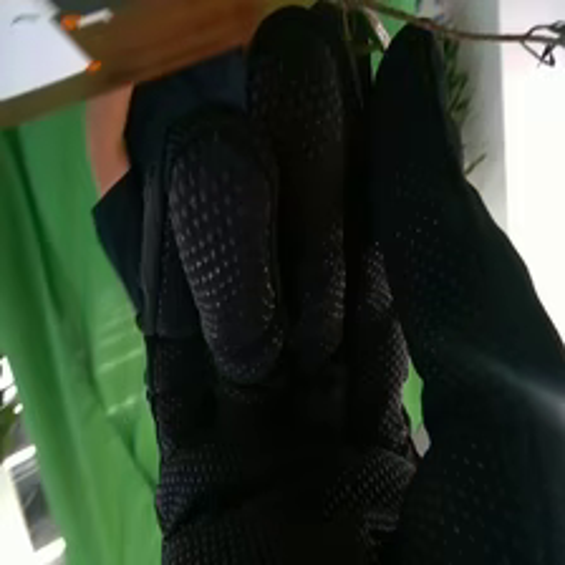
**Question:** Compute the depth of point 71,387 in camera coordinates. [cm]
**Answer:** 115.2cm

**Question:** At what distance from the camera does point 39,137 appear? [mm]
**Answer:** 1058mm

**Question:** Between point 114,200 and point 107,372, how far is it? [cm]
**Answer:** 73.6cm

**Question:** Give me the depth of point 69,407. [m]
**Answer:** 1.157m

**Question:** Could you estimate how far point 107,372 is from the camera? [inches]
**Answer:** 47.3in

